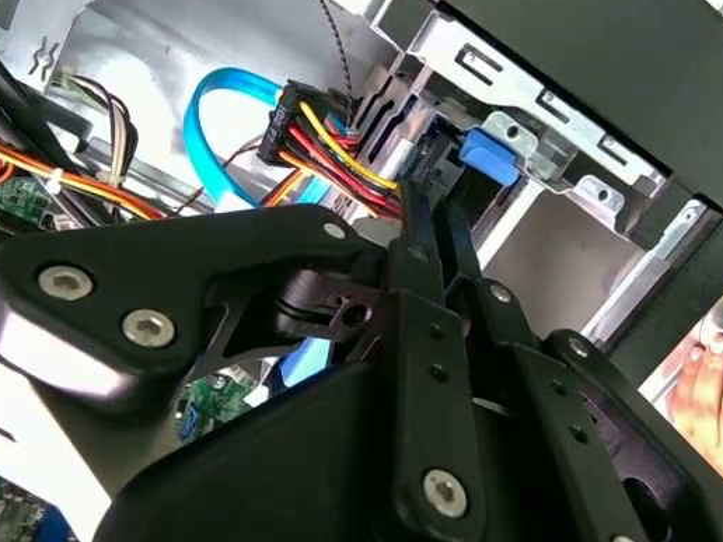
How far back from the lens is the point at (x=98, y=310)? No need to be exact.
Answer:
Estimated at 7 centimeters.
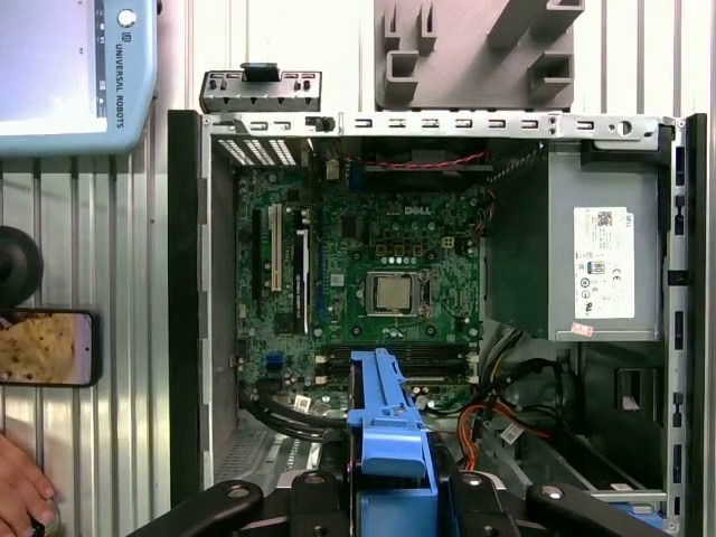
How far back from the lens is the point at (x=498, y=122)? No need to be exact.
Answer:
Estimated at 29 centimeters.
